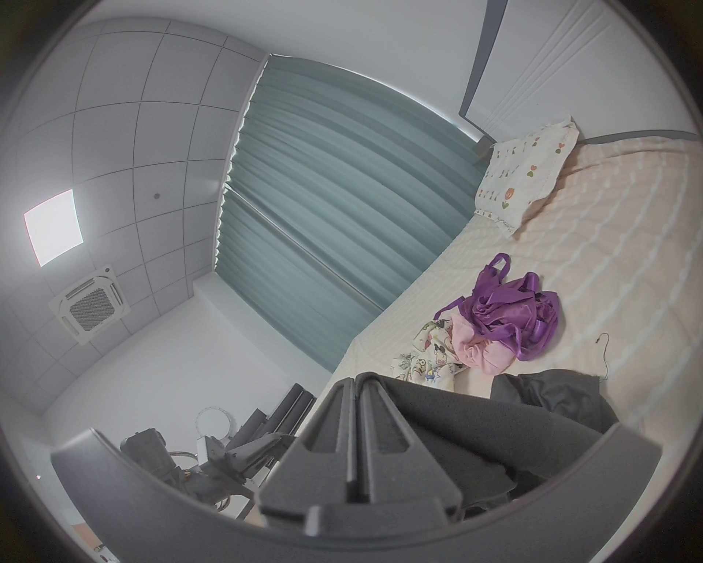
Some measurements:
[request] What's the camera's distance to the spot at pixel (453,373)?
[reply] 34.8 centimetres, roughly.
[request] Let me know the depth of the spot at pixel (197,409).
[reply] 181.6 centimetres or so.
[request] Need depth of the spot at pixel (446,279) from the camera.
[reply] It's 82.5 centimetres away.
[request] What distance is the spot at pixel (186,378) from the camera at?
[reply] Its depth is about 199.0 centimetres.
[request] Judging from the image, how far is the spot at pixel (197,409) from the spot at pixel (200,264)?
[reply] Best guess: 218.0 centimetres.
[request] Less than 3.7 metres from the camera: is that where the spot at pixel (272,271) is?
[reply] Yes.
